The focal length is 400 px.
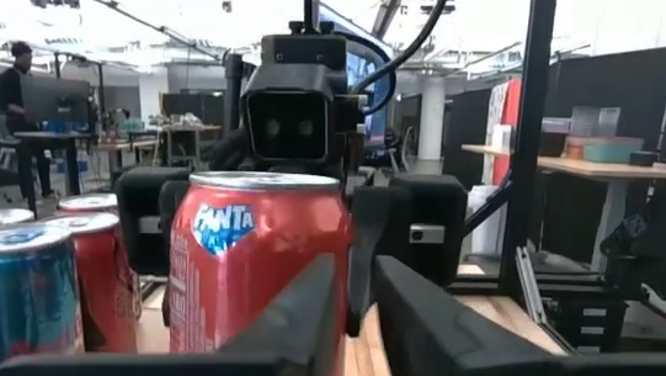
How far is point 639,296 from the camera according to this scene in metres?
0.83

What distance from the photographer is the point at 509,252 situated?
812 millimetres

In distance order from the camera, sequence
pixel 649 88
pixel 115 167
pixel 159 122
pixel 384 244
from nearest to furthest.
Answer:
pixel 384 244
pixel 649 88
pixel 115 167
pixel 159 122

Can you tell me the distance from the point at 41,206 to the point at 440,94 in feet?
15.61

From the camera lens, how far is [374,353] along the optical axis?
603mm

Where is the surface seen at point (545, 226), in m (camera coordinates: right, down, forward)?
(1.837, 0.332, 3.484)

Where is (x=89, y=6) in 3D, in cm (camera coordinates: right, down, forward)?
(-306.4, -227.4, 493.6)

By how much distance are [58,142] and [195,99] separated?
1872 millimetres

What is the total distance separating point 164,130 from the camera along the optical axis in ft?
17.42

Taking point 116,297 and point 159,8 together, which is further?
point 159,8

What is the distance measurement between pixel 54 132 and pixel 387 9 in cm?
390.8

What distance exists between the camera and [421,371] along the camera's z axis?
7.0 centimetres

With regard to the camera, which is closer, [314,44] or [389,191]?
[389,191]

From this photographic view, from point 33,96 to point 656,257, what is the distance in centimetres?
472.2

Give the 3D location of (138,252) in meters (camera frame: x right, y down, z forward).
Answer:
(-0.110, 0.036, 0.220)

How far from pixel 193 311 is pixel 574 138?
304.5 cm

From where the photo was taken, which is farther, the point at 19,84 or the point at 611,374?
the point at 19,84

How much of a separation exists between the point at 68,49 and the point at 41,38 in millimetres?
315

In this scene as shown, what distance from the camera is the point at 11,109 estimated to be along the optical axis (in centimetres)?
380.8

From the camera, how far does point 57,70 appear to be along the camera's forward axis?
15.283 feet

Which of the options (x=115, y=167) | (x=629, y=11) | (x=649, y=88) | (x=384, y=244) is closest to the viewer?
(x=384, y=244)

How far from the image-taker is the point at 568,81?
317.5 cm

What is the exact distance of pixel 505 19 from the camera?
4808 mm
